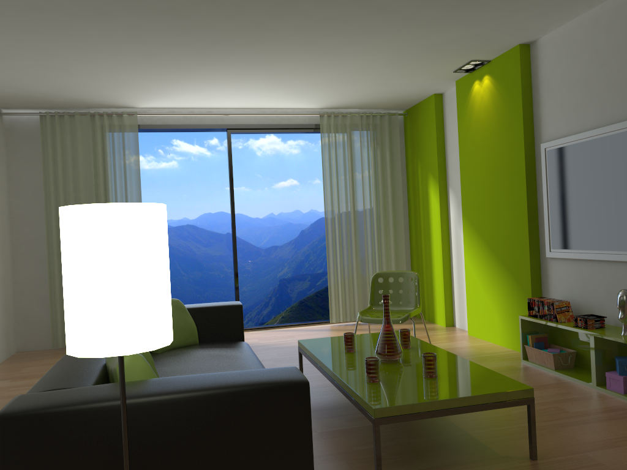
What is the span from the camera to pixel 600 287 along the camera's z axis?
3.93 m

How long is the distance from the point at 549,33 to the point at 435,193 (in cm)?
225

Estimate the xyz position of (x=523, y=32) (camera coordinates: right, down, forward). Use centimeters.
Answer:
(165, -160, 428)

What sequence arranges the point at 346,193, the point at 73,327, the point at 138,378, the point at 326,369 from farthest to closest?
the point at 346,193
the point at 326,369
the point at 138,378
the point at 73,327

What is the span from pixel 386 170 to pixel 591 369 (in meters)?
3.71

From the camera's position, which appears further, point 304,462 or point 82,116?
point 82,116

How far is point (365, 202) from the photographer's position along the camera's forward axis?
6750 mm

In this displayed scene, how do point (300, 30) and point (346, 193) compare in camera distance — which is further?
point (346, 193)

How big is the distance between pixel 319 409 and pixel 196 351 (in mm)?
899

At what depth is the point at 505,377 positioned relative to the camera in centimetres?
278

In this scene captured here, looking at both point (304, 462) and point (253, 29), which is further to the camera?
point (253, 29)

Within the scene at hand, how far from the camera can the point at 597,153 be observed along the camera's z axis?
3.85 m

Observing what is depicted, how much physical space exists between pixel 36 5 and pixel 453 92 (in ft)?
13.5

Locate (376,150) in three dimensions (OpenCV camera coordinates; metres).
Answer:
(0.78, -1.06, 6.79)

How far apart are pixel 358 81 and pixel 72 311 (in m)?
4.53

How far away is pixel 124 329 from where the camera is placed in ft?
4.60

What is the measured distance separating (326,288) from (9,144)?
8047 millimetres

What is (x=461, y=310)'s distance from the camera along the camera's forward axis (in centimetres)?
595

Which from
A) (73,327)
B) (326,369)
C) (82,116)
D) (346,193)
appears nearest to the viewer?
(73,327)

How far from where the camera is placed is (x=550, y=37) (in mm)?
4325

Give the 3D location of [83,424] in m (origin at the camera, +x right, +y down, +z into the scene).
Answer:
(-0.74, 0.61, 1.74)

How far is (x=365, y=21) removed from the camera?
12.8 ft

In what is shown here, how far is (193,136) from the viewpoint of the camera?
40.7 ft
